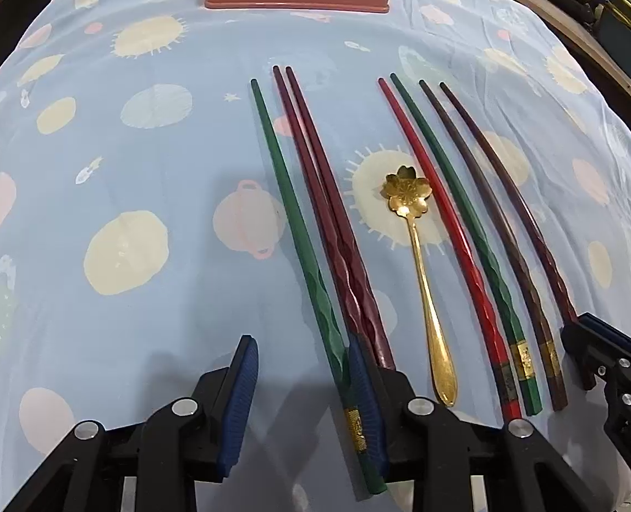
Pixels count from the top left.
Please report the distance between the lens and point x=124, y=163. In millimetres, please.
Point x=124, y=163 sits about 164 mm away.
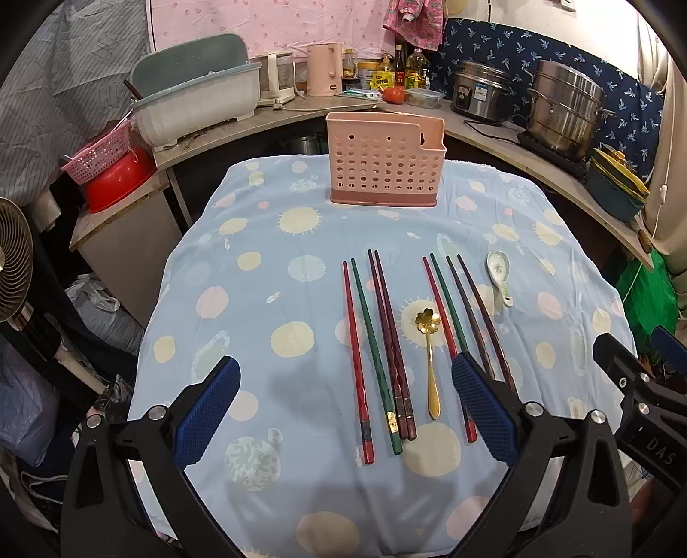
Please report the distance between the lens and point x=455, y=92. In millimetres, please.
Point x=455, y=92 sits about 848 mm away.
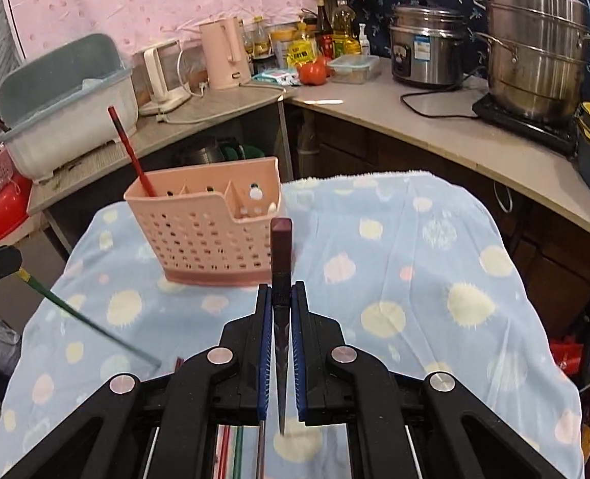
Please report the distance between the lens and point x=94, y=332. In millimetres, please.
Point x=94, y=332 sits about 368 mm away.
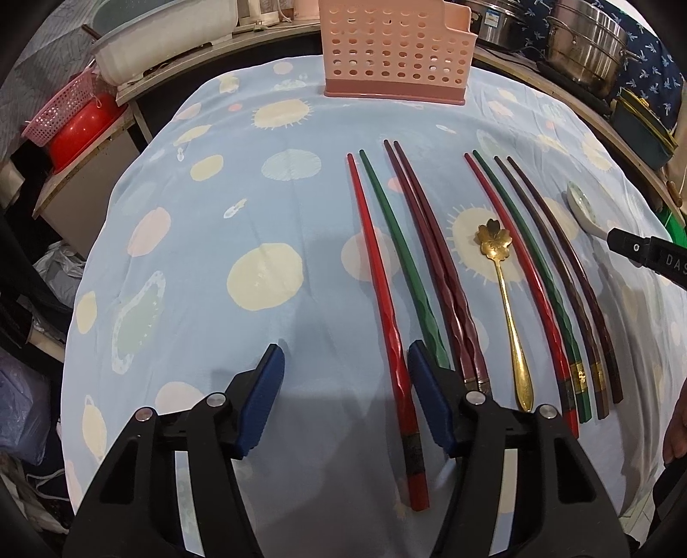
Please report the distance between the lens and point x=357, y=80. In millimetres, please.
Point x=357, y=80 sits about 254 mm away.
